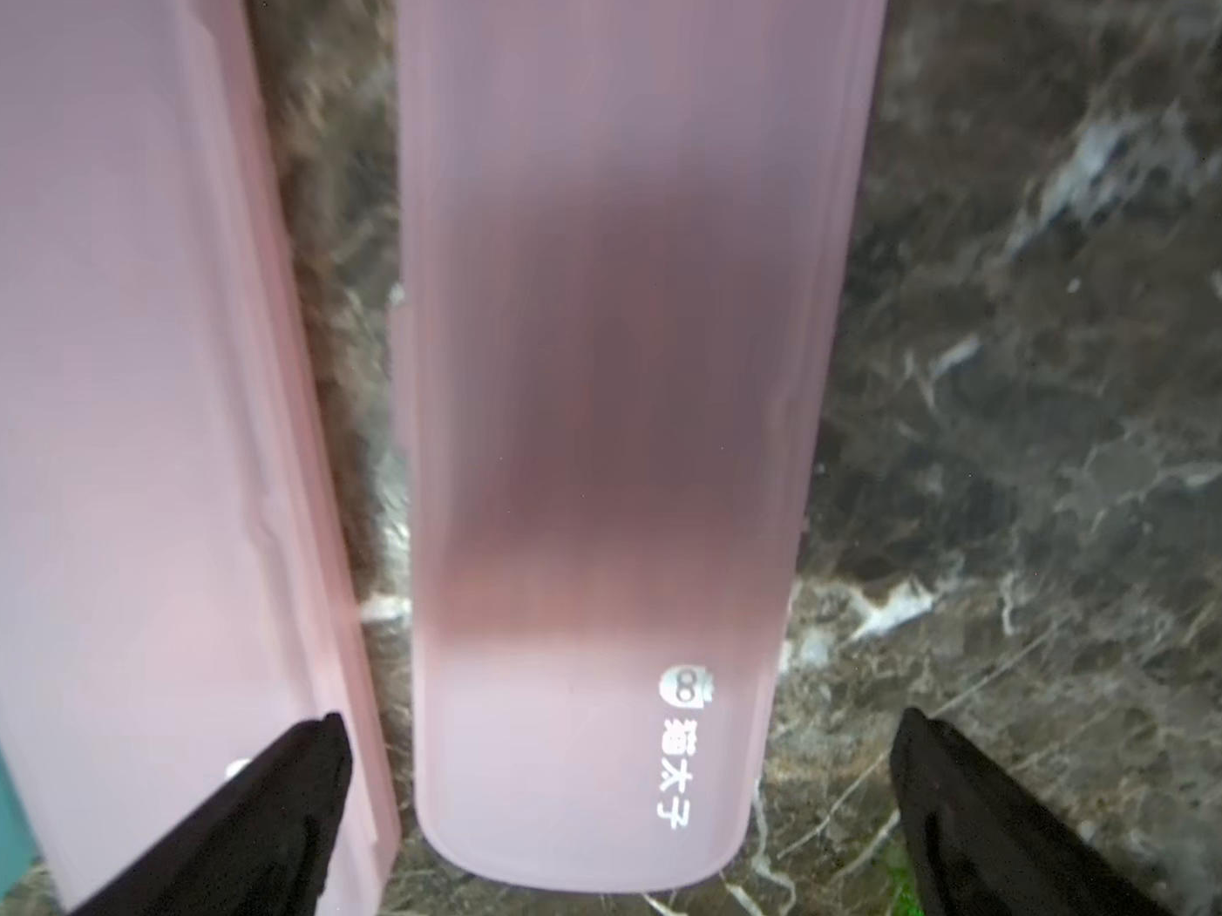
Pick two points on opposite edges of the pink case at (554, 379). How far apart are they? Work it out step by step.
Physical size ≈ 8.9 cm
Opposite edges: (397, 378), (822, 381)
Apparent size = √((822 - 397)² + (381 - 378)²) = 425 px
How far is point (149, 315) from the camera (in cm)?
12.0
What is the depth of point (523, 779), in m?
0.147
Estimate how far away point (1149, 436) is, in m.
0.125
